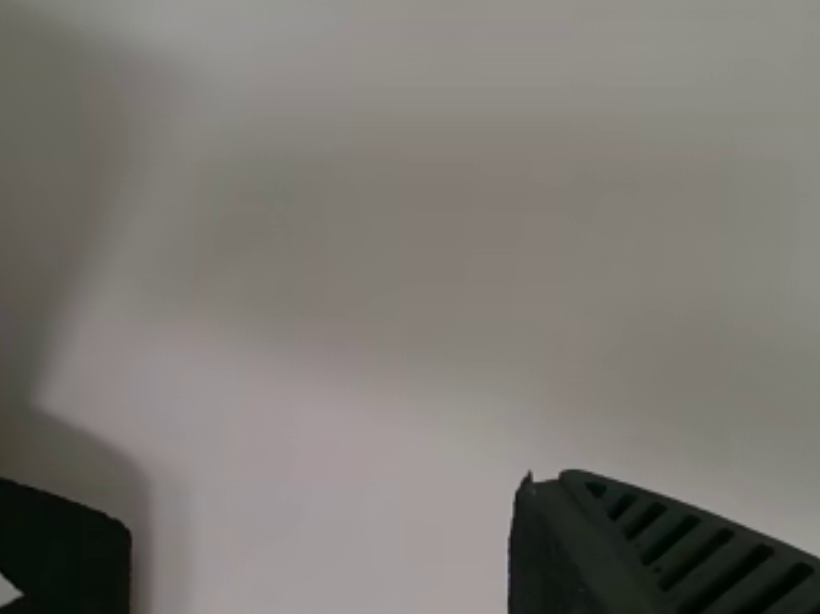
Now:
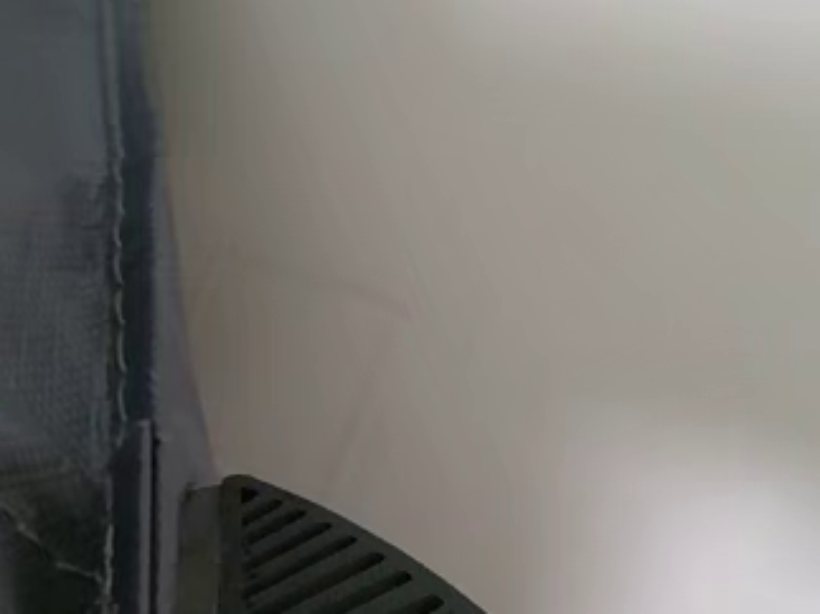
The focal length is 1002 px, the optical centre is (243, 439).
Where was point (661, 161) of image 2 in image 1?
[86, 121]
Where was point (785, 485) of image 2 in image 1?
[148, 340]
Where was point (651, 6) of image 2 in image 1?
[85, 11]
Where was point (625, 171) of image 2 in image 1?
[64, 127]
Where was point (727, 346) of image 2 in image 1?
[119, 249]
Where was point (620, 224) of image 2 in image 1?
[59, 164]
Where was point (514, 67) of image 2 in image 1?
out of view
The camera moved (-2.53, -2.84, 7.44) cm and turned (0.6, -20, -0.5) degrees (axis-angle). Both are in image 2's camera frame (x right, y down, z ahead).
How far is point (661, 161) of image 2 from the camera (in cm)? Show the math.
Same point in image 1: (86, 121)
Lens distortion: small
Corrected for the turn = (86, 121) rotated by (-0.6, 20, 0.5) degrees = (442, 131)
Disparity in x = 442 - 661 = -219 px
Pixels from centre = 442 - 243 = 199 px
Depth = (focal length × move right - pixels from centre × move ahead) / disparity = (1002 × (-2.53) - 199 × 7.44) / (-219) = (-2535.06 - 1480.56) / (-219) = -4015.62 / (-219) = 18.3 cm
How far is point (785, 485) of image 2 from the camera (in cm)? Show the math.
Same point in image 1: (148, 340)
Lens distortion: small
Corrected for the turn = (148, 340) rotated by (-0.6, 20, 0.5) degrees = (504, 349)
Disparity in x = 504 - 785 = -281 px
Pixels from centre = 504 - 243 = 261 px
Depth = (focal length × move right - pixels from centre × move ahead) / disparity = (1002 × (-2.53) - 261 × 7.44) / (-281) = (-2535.06 - 1941.84) / (-281) = -4476.9 / (-281) = 15.9 cm
